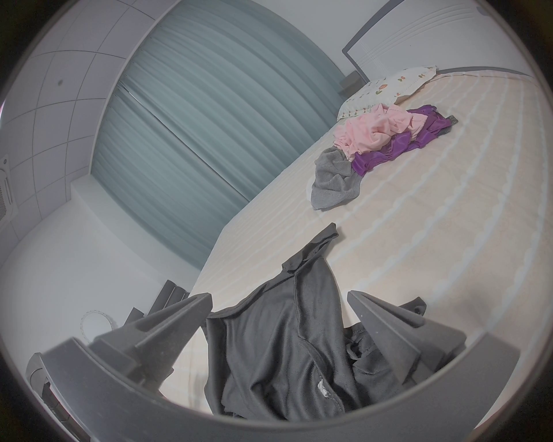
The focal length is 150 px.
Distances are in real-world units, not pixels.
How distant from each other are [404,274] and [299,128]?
1530 millimetres

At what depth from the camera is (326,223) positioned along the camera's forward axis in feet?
1.166

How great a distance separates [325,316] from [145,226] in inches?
110.34

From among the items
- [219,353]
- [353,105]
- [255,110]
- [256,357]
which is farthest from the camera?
[255,110]

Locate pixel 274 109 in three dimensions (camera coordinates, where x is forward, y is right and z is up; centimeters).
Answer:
(122.6, -1.7, 107.2)

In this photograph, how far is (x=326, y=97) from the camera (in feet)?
3.885

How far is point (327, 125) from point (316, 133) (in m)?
0.150

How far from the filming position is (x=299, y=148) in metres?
1.419

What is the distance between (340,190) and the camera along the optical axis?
1.155 ft

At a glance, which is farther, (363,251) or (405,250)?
(363,251)

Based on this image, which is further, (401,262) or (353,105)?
(353,105)

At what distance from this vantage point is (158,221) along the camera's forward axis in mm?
1891

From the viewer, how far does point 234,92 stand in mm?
1124

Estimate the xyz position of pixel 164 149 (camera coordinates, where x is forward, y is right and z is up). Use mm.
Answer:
(1378, -1303, 836)

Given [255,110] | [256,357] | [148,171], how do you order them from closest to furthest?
[256,357], [255,110], [148,171]

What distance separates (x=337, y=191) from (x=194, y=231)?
6.905 feet

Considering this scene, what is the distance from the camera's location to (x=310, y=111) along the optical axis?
1.233 m

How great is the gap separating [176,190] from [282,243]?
1817 mm

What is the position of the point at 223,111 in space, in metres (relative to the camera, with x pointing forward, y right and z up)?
(1.217, -0.525, 1.085)

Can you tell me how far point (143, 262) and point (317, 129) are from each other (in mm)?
2876

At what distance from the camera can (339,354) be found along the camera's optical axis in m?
0.143

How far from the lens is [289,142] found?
4.560 feet

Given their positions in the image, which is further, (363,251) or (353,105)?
(353,105)
